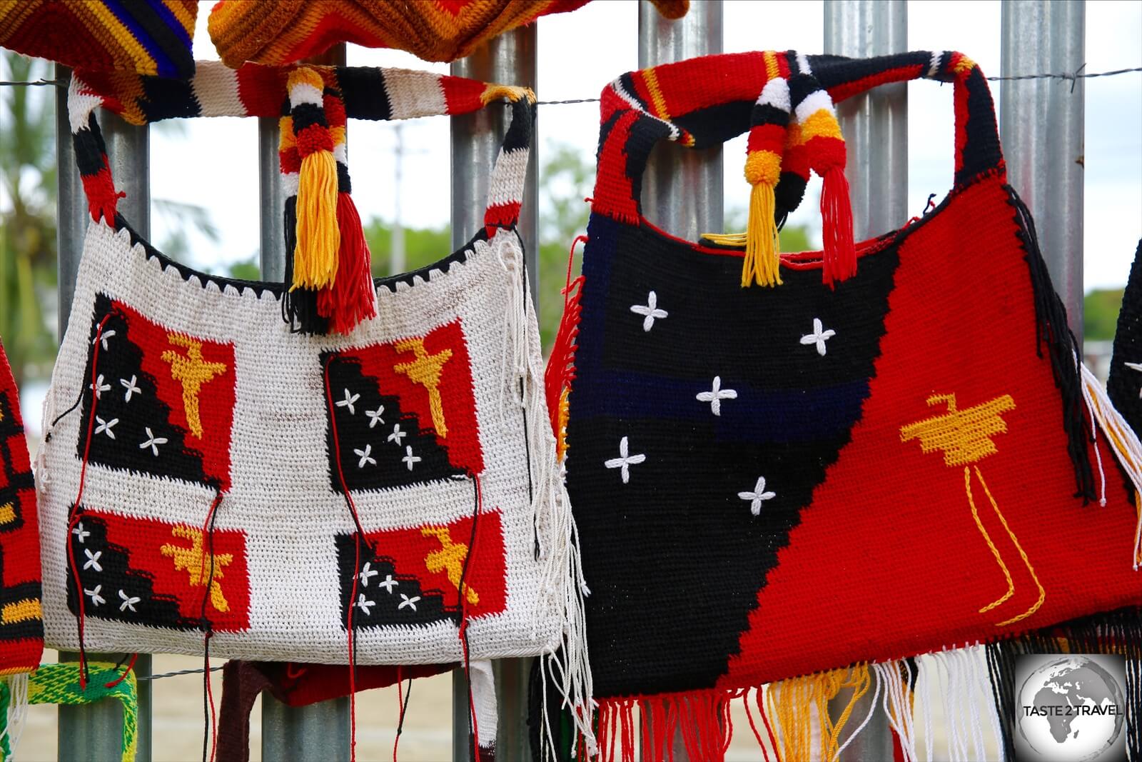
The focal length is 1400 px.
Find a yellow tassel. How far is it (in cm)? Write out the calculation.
Pixel: (317, 223)
Edge pixels: (313, 289), (320, 151)
Size in pixels = √((320 - 313)² + (289 - 151)²) = 138 px
Actual size ≈ 9.7 cm
Distance from the camera = focal length × actual size / size in pixels = 1400 × 9.7 / 138 = 98.4 cm
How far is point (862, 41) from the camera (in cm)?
109.9
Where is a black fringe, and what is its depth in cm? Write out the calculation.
Pixel: (1056, 350)
Edge pixels: (1008, 185), (1093, 498)
Size in pixels = √((1093 - 1008)² + (498 - 185)²) = 324 px
Actual size ≈ 23.1 cm
Distance from the camera = focal length × actual size / size in pixels = 1400 × 23.1 / 324 = 99.8 cm
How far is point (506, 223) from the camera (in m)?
1.02
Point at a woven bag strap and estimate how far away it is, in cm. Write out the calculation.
Pixel: (270, 102)
Edge pixels: (68, 108), (530, 119)
Size in pixels = √((530 - 68)² + (119 - 108)²) = 462 px
Actual size ≈ 33.9 cm
Distance from the camera = focal length × actual size / size in pixels = 1400 × 33.9 / 462 = 102.7 cm
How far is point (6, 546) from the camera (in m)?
0.95
